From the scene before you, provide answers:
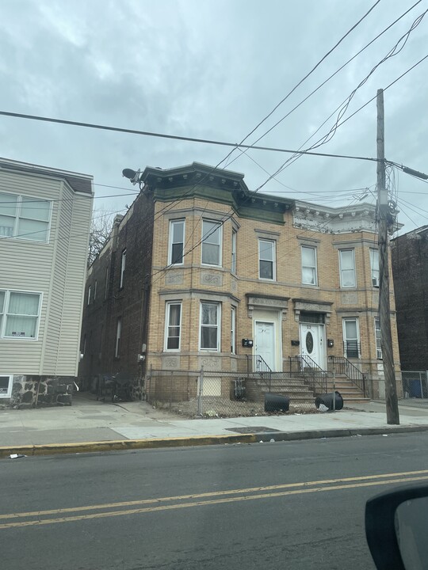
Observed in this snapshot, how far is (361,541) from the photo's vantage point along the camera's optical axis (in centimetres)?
396

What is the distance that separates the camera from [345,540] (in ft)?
13.1

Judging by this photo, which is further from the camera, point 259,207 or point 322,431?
point 259,207

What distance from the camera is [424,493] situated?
1.69m

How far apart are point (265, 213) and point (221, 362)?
23.6 feet

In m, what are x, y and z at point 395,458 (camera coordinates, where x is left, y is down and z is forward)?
(-3.01, 2.88, 7.68)

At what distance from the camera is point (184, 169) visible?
1800 cm

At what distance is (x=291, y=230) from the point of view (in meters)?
21.0

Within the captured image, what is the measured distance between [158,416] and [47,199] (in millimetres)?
8608

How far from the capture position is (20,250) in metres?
15.8

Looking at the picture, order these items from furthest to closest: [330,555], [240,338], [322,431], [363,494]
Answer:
[240,338] → [322,431] → [363,494] → [330,555]

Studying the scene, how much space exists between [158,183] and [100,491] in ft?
47.6

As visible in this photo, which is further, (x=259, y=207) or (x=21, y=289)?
(x=259, y=207)

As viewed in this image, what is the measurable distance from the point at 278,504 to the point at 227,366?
1239cm

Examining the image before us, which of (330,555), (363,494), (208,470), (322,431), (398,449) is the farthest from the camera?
(322,431)

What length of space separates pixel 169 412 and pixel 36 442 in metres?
6.17

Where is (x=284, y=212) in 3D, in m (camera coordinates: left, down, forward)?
(-3.16, -3.27, 20.89)

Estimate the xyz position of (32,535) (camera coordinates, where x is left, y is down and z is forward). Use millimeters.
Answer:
(1597, 2212, 4090)

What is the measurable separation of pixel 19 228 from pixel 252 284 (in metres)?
9.29

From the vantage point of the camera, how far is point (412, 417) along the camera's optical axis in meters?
14.1

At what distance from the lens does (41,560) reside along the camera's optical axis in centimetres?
358

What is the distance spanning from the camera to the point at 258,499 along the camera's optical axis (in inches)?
205

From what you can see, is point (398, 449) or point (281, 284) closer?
point (398, 449)
